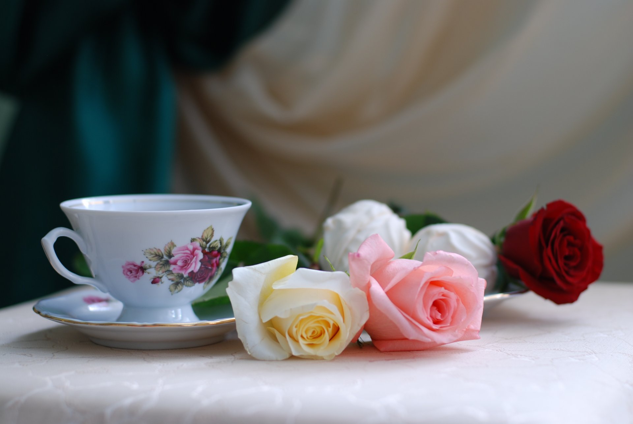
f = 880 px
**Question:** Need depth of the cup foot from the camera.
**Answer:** 49 centimeters

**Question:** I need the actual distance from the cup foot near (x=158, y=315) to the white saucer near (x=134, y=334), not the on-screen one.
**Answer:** 3 centimeters

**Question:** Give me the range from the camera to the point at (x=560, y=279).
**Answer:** 51 centimeters

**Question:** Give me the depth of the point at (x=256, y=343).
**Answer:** 44 centimeters

